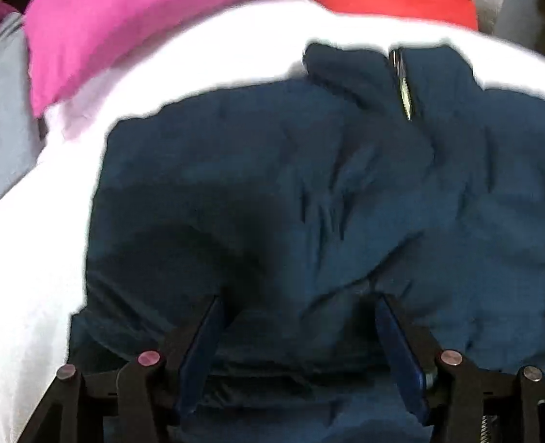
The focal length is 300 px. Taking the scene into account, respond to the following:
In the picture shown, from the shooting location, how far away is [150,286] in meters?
0.127

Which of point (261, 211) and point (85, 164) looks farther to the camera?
point (85, 164)

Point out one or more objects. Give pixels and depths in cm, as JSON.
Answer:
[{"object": "pink cloth", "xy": [142, 3], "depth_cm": 21.2}, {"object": "navy padded jacket", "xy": [346, 206], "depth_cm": 13.6}, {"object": "white sheet", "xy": [225, 51], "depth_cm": 31.0}]

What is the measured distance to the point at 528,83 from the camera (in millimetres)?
289

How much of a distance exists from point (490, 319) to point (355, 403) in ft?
0.242

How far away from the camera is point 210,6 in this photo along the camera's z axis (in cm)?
27.7

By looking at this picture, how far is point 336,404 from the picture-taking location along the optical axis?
0.112 meters

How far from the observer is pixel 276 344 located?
11.9cm

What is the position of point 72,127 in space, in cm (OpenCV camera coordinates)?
(-27.4, -12.5, 32.3)

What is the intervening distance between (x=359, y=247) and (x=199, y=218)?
0.077 meters

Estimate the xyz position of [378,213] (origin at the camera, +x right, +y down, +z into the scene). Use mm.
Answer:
(48, -4, 130)

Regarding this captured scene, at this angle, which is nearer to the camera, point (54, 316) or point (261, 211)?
point (261, 211)

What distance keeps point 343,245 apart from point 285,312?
0.039 metres

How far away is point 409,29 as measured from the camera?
0.377 metres

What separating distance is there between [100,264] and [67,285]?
10.0 centimetres

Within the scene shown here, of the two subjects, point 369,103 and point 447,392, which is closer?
point 447,392

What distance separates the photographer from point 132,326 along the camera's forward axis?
4.78 inches

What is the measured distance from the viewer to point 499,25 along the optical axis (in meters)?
0.549
